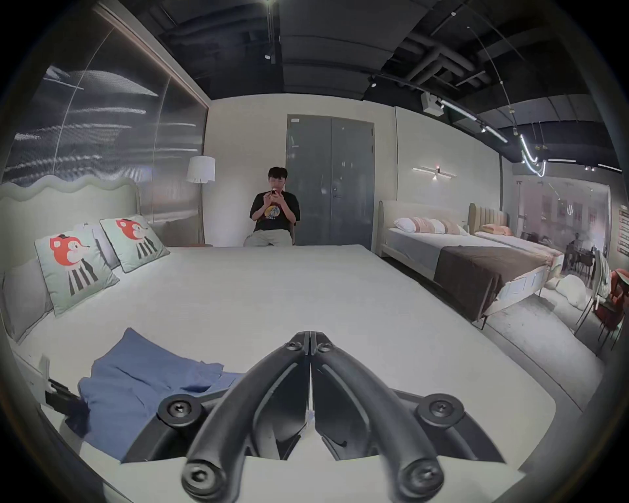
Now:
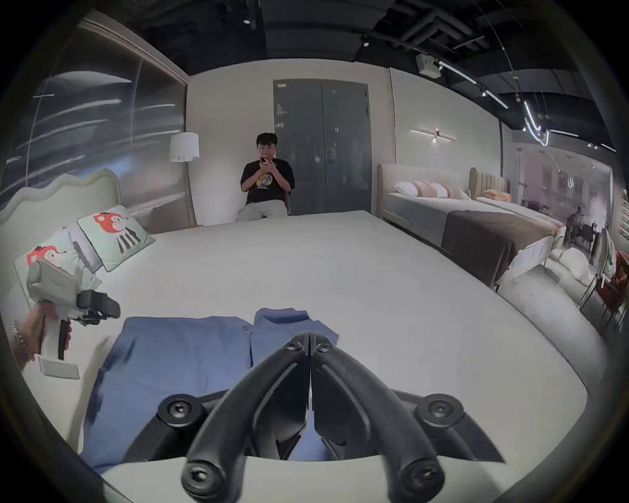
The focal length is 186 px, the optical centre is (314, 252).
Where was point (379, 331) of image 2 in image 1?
[351, 337]
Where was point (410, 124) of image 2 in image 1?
[413, 162]
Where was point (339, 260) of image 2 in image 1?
[329, 286]
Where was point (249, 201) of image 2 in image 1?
[257, 229]
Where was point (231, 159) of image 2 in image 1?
[243, 186]
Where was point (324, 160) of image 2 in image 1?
[330, 193]
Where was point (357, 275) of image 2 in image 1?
[342, 298]
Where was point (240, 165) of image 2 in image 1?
[252, 194]
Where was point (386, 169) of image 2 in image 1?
[387, 205]
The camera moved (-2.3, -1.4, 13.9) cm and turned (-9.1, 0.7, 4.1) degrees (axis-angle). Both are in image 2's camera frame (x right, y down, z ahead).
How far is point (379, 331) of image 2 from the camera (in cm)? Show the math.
Same point in image 1: (351, 337)
Lens distortion: too large to triangulate
Depth by eye ≈ 30.6 cm
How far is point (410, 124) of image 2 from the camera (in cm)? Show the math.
Same point in image 1: (413, 162)
Lens distortion: too large to triangulate
Depth by eye ≈ 239.4 cm
